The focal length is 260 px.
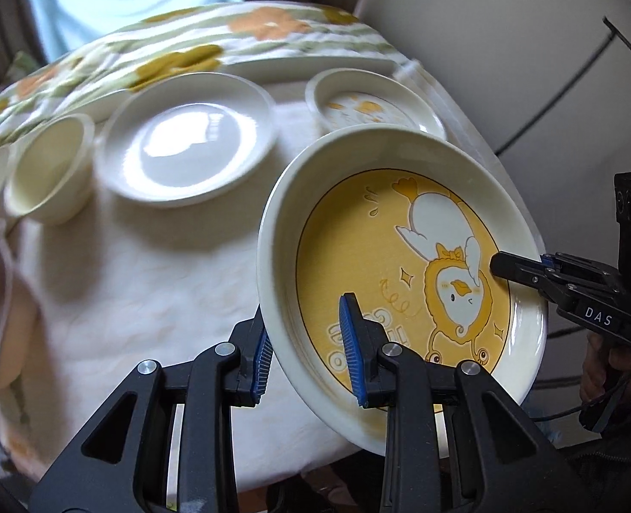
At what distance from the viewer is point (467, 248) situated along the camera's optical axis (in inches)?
6.19

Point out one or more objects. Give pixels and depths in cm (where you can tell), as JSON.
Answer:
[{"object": "plain white plate", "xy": [191, 147], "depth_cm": 22.9}, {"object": "cream bowl", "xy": [49, 173]}, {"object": "long white tray", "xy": [310, 63], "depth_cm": 27.2}, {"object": "white-centred duck plate", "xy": [374, 104], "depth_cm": 30.7}, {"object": "white tablecloth", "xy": [130, 279], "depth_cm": 17.3}]

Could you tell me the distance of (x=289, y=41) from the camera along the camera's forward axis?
2.076 feet

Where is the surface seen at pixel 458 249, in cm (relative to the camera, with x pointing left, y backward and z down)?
(-9.4, -15.5, -0.3)

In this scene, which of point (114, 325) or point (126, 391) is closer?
point (126, 391)

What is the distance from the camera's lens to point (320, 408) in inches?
3.39

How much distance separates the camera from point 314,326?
117 mm

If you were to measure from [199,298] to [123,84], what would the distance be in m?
0.69

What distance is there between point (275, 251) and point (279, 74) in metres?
0.28

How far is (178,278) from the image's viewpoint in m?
0.18

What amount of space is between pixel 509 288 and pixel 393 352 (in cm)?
13.6

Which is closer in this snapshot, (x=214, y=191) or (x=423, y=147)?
(x=423, y=147)

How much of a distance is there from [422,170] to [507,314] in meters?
0.12

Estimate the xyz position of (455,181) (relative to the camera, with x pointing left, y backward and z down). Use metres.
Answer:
(-0.100, -0.163, -0.051)

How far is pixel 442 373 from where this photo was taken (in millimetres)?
71

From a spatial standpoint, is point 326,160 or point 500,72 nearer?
point 326,160

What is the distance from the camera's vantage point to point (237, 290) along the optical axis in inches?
7.66

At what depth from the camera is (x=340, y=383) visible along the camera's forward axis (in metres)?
0.11
